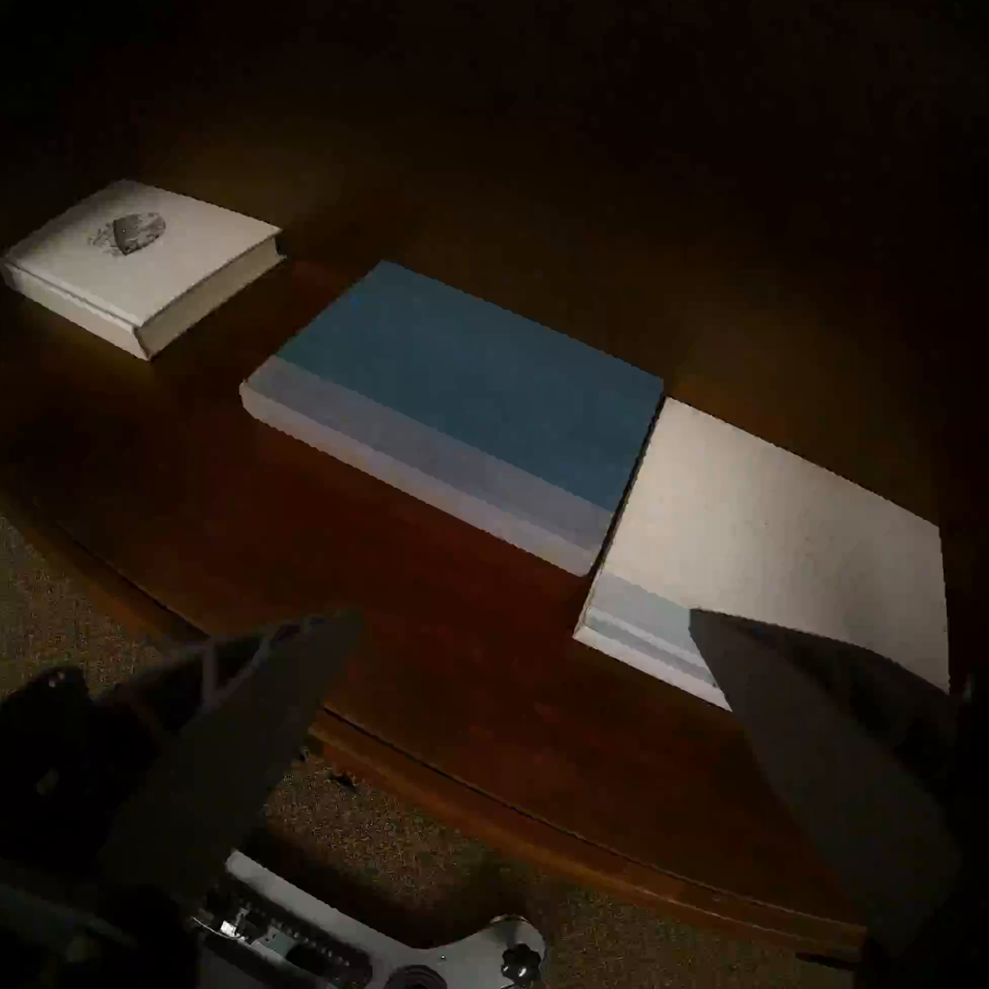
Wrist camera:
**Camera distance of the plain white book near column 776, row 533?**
Approx. 12.2 inches

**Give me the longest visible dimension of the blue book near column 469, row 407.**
Approx. 9.4 inches

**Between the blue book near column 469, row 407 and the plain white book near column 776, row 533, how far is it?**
Approx. 8.4 inches

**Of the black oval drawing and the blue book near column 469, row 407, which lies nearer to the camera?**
The blue book

